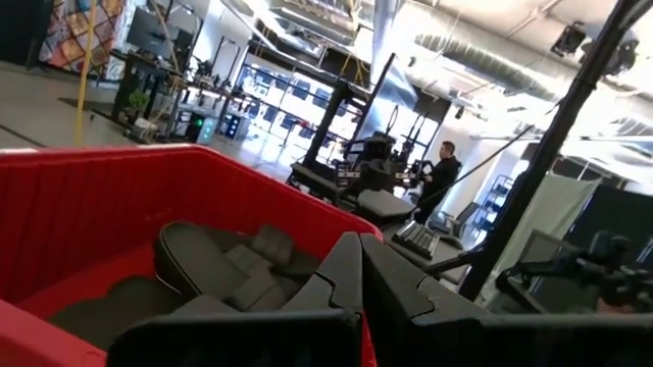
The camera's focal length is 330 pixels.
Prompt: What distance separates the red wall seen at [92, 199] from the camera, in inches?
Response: 17.4 inches.

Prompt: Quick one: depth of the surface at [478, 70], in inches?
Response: 181.5 inches.

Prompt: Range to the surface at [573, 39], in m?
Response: 3.624 meters.

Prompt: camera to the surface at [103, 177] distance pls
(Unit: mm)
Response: 448 millimeters.

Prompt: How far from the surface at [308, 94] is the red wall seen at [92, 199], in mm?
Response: 5428 millimeters.

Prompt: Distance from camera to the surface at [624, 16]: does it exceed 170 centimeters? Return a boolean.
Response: False

